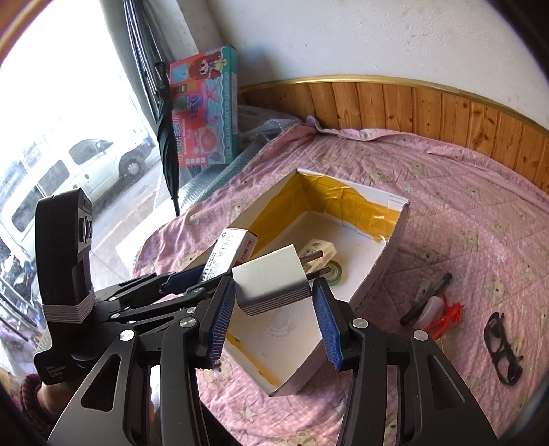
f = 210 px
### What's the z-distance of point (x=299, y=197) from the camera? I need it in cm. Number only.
44.0

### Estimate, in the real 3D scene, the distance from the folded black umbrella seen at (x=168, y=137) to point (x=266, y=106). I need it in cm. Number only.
45.2

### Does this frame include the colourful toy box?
yes

